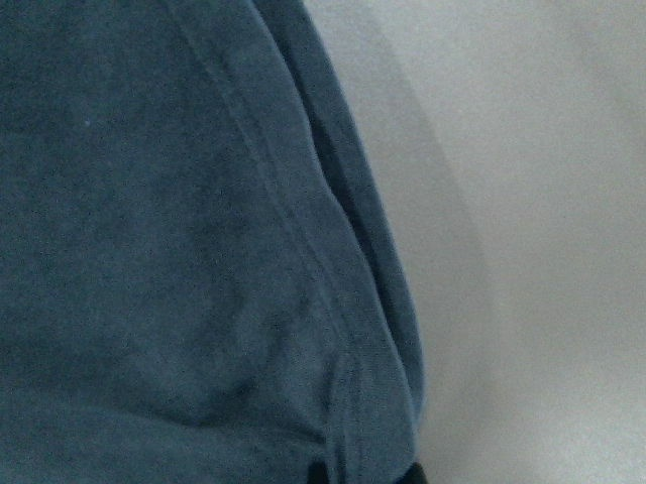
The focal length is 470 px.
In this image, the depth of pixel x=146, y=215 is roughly 0.137 metres.
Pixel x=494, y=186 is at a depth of 0.135 metres.
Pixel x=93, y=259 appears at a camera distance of 0.138 metres.
